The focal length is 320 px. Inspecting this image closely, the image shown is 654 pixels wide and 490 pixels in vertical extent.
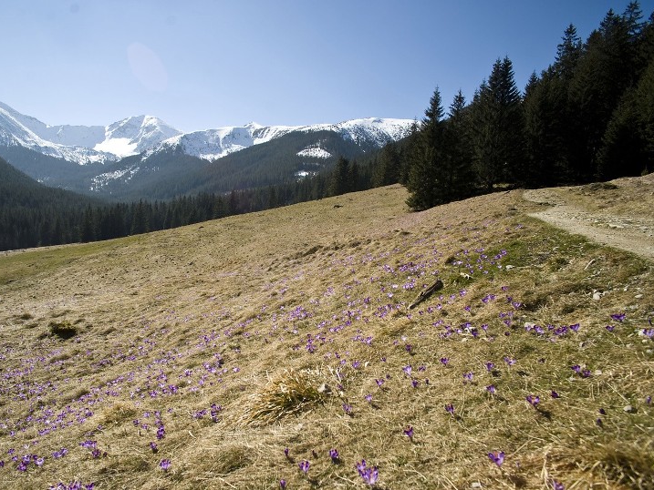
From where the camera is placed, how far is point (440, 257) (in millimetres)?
11770

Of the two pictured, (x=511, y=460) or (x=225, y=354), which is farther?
(x=225, y=354)

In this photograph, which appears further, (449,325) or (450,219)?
(450,219)

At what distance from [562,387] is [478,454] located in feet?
5.55

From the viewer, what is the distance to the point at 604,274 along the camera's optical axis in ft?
24.4

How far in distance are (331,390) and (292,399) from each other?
0.74 metres

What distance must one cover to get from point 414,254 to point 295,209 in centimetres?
4817

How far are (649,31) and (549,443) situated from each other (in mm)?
76119

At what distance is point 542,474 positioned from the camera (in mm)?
3390

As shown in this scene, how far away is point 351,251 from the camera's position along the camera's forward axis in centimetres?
1927

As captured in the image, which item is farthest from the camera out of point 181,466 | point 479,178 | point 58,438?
point 479,178

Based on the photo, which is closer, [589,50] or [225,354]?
[225,354]

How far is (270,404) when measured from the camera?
19.0ft

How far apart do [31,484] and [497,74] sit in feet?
182

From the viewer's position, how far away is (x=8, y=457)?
21.8 ft

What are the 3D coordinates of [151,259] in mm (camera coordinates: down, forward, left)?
(1679, 36845, 20782)

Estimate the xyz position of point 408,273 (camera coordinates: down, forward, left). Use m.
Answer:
(1.02, 11.59, -2.83)

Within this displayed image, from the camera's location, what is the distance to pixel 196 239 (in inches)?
1760

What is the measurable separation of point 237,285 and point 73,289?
20108mm

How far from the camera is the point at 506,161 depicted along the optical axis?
138ft

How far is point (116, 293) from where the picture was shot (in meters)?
25.1

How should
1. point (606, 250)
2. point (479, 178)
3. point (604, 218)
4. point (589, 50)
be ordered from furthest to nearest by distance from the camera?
1. point (589, 50)
2. point (479, 178)
3. point (604, 218)
4. point (606, 250)

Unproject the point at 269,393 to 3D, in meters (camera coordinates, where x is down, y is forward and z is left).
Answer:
(2.78, 5.98, 1.09)
